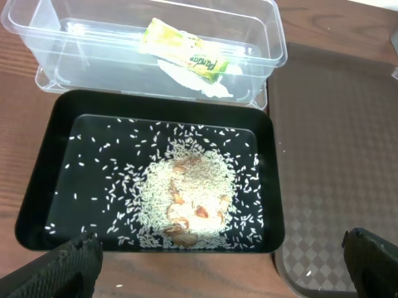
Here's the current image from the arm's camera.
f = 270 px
### How far do I shift left or right to line up with the black tray @ 44,198? Roughly is fine.
19 centimeters to the left

### 13 centimeters forward along the gripper axis — would that still leave it short of the black tray @ 44,198? Answer yes or no.
yes

